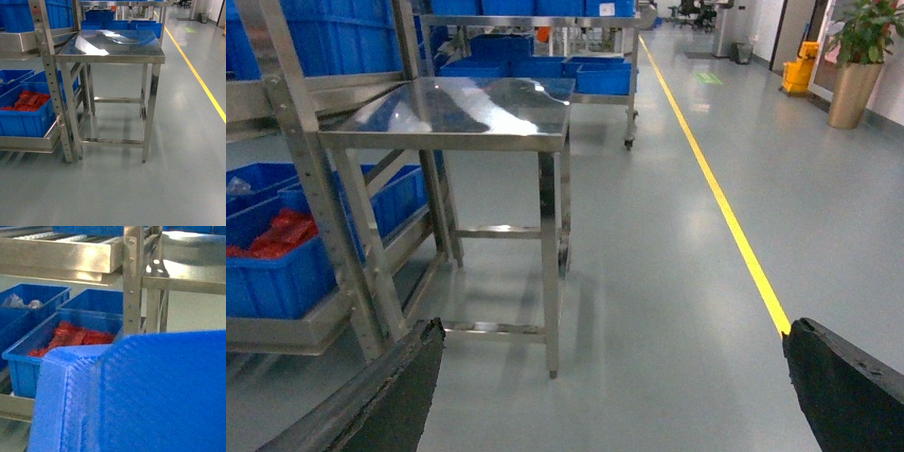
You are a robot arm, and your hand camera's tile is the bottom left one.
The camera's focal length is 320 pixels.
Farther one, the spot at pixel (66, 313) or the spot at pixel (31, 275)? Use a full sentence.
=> Of the spot at pixel (66, 313) and the spot at pixel (31, 275), the one with the larger depth is the spot at pixel (66, 313).
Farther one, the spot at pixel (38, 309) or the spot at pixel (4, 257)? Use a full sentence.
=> Of the spot at pixel (38, 309) and the spot at pixel (4, 257), the one with the larger depth is the spot at pixel (38, 309).
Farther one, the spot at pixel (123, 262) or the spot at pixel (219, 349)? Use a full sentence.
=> Of the spot at pixel (123, 262) and the spot at pixel (219, 349), the one with the larger depth is the spot at pixel (123, 262).
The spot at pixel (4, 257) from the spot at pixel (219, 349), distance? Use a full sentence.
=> Measured in 3D, the distance from the spot at pixel (4, 257) to the spot at pixel (219, 349) is 86.5cm.
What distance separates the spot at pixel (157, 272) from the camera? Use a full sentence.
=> The camera sees the spot at pixel (157, 272) at a depth of 99.8cm.
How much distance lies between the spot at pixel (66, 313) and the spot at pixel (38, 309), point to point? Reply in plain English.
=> Straight-line distance, the spot at pixel (66, 313) to the spot at pixel (38, 309): 16.4cm.
